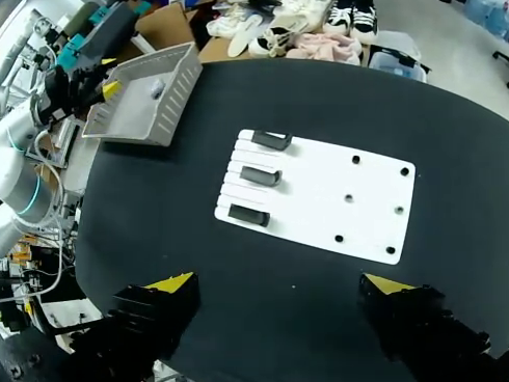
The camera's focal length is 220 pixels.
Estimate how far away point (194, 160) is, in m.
0.390
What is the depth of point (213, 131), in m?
0.393
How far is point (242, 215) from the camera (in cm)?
31.5
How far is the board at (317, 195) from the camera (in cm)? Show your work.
Real size ≈ 16.0 cm
Edges: (305, 244), (330, 144)
Apparent size = √((330 - 305)² + (244 - 144)²) = 103 px
Distance = focal length × real size / apparent size = 220 × 16.0 / 103 = 34.2 cm
